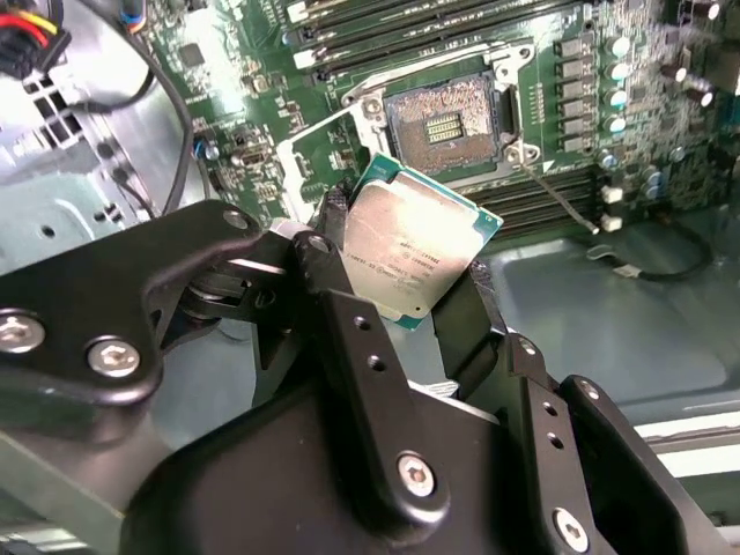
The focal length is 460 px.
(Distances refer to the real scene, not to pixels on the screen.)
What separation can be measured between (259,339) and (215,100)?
19.2 cm

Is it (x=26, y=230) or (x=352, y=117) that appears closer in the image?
(x=26, y=230)

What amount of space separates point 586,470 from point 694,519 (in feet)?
0.069

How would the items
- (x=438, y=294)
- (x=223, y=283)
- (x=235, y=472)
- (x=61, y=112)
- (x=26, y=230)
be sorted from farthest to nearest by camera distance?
(x=61, y=112) > (x=26, y=230) > (x=438, y=294) > (x=223, y=283) > (x=235, y=472)

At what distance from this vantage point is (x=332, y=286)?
0.326ft

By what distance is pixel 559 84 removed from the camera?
0.241 m

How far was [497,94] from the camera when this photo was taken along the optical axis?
9.62 inches

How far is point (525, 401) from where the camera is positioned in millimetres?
94

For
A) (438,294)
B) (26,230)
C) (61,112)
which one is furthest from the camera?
(61,112)

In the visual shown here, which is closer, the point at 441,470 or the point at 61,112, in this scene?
the point at 441,470

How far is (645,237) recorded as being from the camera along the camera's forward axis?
27.9 cm

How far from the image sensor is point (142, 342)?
6.6cm

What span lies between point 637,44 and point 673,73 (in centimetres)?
2.3

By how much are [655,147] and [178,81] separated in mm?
271

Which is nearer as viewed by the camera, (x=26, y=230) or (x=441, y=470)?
(x=441, y=470)

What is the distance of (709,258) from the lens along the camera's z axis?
24.5cm

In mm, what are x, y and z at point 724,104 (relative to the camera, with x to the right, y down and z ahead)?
(194, -93, 246)

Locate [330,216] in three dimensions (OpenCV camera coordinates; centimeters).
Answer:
(-1.1, -1.7, 13.3)

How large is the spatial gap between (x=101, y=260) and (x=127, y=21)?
194 mm

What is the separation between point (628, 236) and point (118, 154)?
0.325 metres

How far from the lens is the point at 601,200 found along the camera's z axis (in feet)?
0.883

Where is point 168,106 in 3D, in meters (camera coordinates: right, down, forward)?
(-0.119, -0.100, 0.269)

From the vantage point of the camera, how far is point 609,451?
0.098 meters
